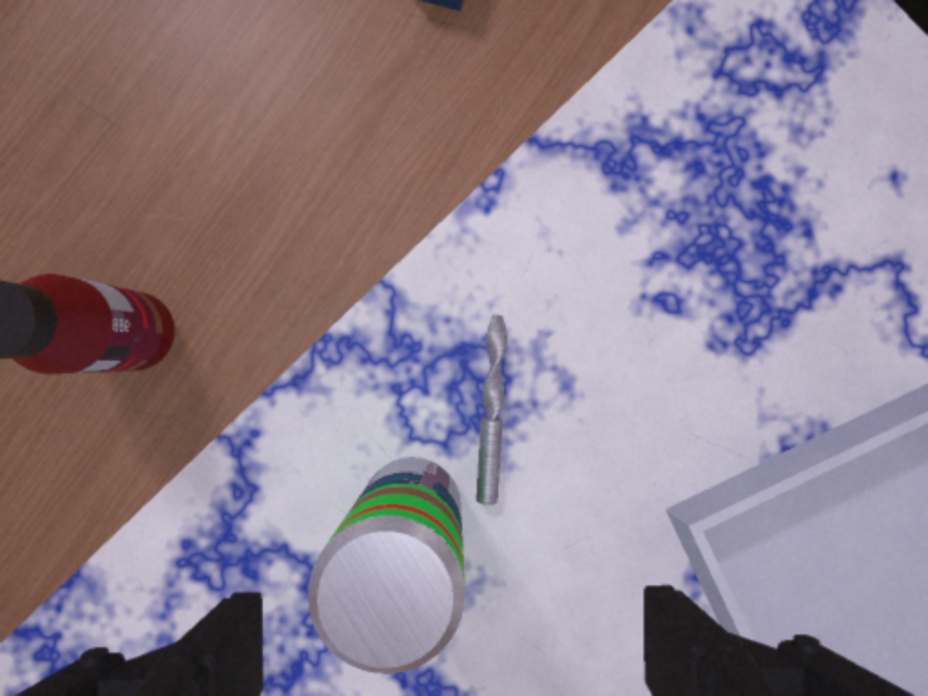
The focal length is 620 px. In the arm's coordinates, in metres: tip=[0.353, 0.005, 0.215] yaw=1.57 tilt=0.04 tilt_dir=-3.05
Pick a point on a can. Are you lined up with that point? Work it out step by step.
Can: at (394, 571)
Going straight down, the gripper lands at: (454, 478)
Gap right in the image ~ -0.020 m
Gap up in the image ~ -0.004 m
Image right, in the arm's axes = (cos(yaw), sin(yaw)) = (cos(1.57), sin(1.57)) = (0.001, 1.000)
Image up, in the arm's axes = (-sin(yaw), cos(yaw)) = (-1.000, 0.001)
Move = gap right * image right + gap up * image up = -0.020 * (0.001, 1.000) + (-0.004) * (-1.000, 0.001) = (0.004, -0.020) m
Goal = tip + move = (0.353, 0.005) + (0.004, -0.020) = (0.357, -0.015) m
Distance to move = sqrt(0.004**2 + (-0.020)**2) = 0.02040 m
Lined up (within 0.02 m)? 0.02040 >= 0.02, so no
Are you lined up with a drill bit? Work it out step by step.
Drill bit: at (492, 414)
Going straight down, the gripper lands at: (454, 478)
Gap right in the image ~ 0.021 m
Gap up in the image ~ 0.036 m
Image right, in the arm's axes = (cos(yaw), sin(yaw)) = (cos(1.57), sin(1.57)) = (0.001, 1.000)
Image up, in the arm's axes = (-sin(yaw), cos(yaw)) = (-1.000, 0.001)
Move = gap right * image right + gap up * image up = 0.021 * (0.001, 1.000) + 0.036 * (-1.000, 0.001) = (-0.036, 0.021) m
Goal = tip + move = (0.353, 0.005) + (-0.036, 0.021) = (0.317, 0.026) m
Distance to move = sqrt((-0.036)**2 + 0.021**2) = 0.042 m
Lined up (within 0.02 m)? 0.042 >= 0.02, so no
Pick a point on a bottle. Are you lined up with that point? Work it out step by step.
Bottle: at (82, 327)
Going straight down, the gripper lands at: (454, 478)
Gap right in the image ~ -0.155 m
Gap up in the image ~ 0.081 m
Image right, in the arm's axes = (cos(yaw), sin(yaw)) = (cos(1.57), sin(1.57)) = (0.001, 1.000)
Image up, in the arm's axes = (-sin(yaw), cos(yaw)) = (-1.000, 0.001)
Move = gap right * image right + gap up * image up = -0.155 * (0.001, 1.000) + 0.081 * (-1.000, 0.001) = (-0.081, -0.155) m
Goal = tip + move = (0.353, 0.005) + (-0.081, -0.155) = (0.272, -0.150) m
Distance to move = sqrt((-0.081)**2 + (-0.155)**2) = 0.175 m
Lined up (within 0.02 m)? 0.175 >= 0.02, so no
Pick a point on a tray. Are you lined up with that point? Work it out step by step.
Tray: at (825, 542)
Going straight down, the gripper lands at: (454, 478)
Gap right in the image ~ 0.203 m
Gap up in the image ~ -0.037 m
Image right, in the arm's axes = (cos(yaw), sin(yaw)) = (cos(1.57), sin(1.57)) = (0.001, 1.000)
Image up, in the arm's axes = (-sin(yaw), cos(yaw)) = (-1.000, 0.001)
Move = gap right * image right + gap up * image up = 0.203 * (0.001, 1.000) + (-0.037) * (-1.000, 0.001) = (0.037, 0.203) m
Goal = tip + move = (0.353, 0.005) + (0.037, 0.203) = (0.390, 0.208) m
Distance to move = sqrt(0.037**2 + 0.203**2) = 0.206 m
Lined up (within 0.02 m)? 0.206 >= 0.02, so no
